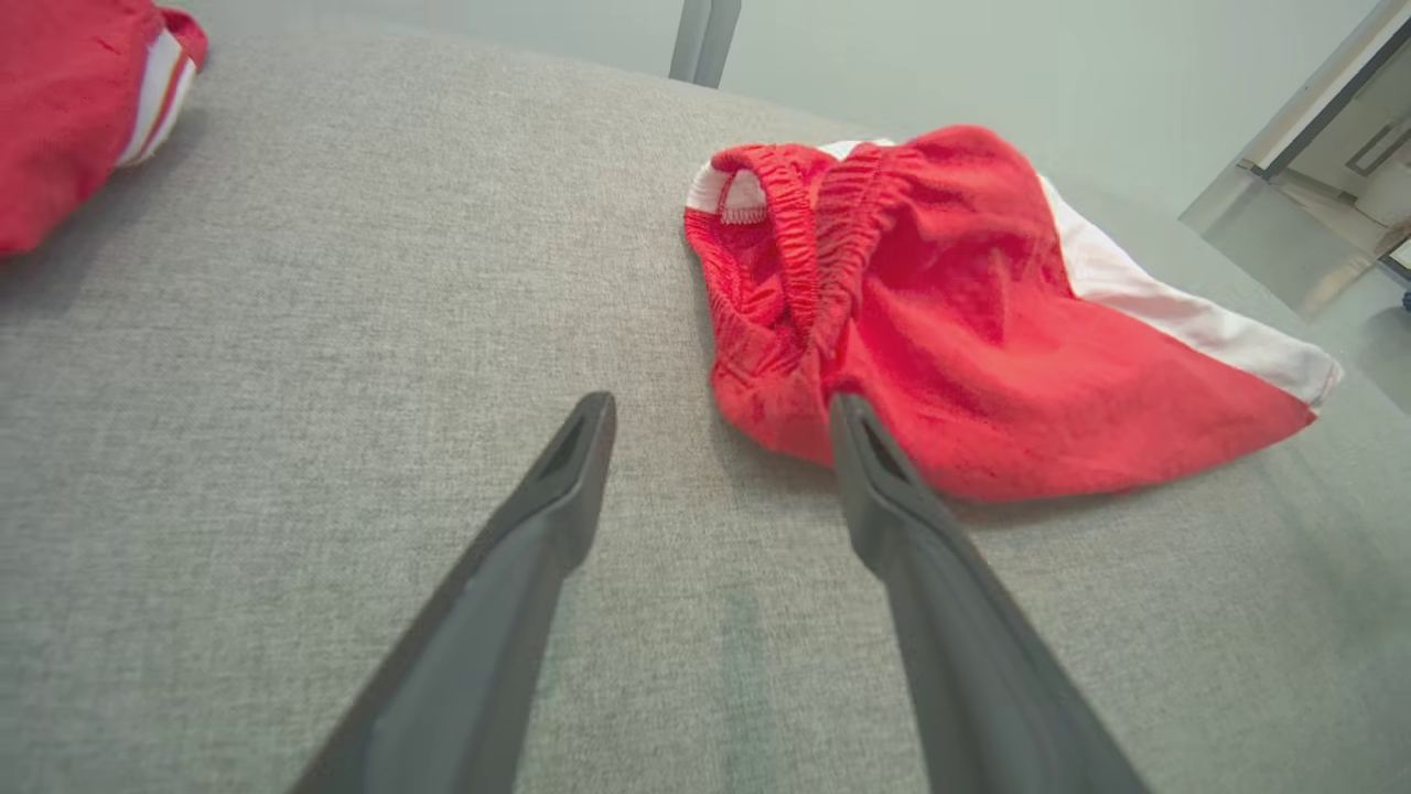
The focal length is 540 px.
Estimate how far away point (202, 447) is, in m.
0.12
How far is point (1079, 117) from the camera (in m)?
0.81
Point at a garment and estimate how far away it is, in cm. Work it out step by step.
Position in the image: (918, 285)
Edge pixels: (999, 140), (1029, 498)
Size in the image = sqrt((1029 - 999)^2 + (498 - 140)^2) = 359 px
Physical size ≈ 10.9 cm
Depth = focal length * physical size / size in the image = 540 * 10.9 / 359 = 16.4 cm
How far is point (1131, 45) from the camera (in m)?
0.74
